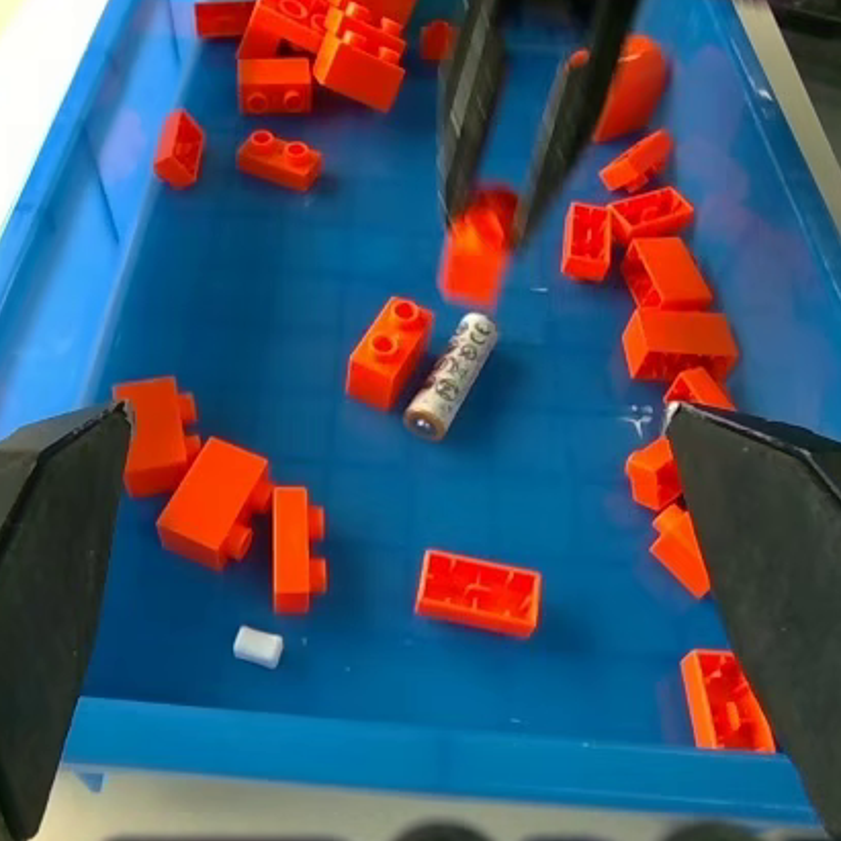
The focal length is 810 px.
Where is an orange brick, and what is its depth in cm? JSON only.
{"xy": [387, 348], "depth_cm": 24.1}
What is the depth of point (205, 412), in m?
0.243
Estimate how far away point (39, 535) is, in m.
0.071
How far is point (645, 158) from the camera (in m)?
0.308
